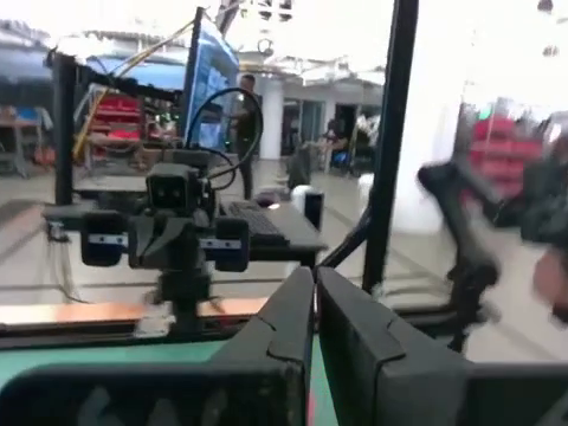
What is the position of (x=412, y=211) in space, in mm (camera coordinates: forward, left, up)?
(4424, -1476, 20)

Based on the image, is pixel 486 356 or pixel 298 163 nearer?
pixel 486 356

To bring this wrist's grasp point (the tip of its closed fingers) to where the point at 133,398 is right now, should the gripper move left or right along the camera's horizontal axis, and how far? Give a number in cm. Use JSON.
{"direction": "left", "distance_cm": 2.3}

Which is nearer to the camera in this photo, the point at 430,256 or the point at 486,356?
the point at 486,356

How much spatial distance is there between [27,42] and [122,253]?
550.7 cm

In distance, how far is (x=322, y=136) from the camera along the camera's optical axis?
17.549 ft

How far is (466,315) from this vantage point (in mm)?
832

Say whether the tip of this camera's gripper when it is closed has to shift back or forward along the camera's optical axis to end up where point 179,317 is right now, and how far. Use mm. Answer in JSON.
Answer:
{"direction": "forward", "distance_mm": 588}

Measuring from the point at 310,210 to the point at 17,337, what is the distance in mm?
1410

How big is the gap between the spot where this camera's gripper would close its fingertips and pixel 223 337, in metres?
0.65

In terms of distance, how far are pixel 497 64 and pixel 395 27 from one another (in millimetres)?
4233

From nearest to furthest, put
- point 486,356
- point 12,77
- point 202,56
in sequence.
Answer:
point 202,56
point 486,356
point 12,77

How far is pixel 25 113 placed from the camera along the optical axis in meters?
4.77

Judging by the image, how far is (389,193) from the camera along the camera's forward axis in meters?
0.72

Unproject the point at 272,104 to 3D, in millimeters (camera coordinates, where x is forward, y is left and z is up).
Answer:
(5243, 155, 1476)

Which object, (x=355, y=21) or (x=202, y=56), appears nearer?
(x=202, y=56)

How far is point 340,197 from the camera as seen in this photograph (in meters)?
4.74

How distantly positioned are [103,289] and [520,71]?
14.887 feet

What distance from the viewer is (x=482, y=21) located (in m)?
4.01

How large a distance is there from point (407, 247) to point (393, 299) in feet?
11.52

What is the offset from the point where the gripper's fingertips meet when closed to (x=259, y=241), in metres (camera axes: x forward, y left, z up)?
(0.983, 0.078, -0.062)

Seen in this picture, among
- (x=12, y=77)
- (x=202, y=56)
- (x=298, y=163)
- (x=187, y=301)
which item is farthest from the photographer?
(x=12, y=77)

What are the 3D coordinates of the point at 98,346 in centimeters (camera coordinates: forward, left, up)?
(65.8, 32.3, -23.2)

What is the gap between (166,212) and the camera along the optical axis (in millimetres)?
434

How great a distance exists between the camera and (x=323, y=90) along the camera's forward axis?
17.298 ft

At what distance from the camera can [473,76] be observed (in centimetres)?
410.3

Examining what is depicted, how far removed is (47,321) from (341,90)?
5.11 m
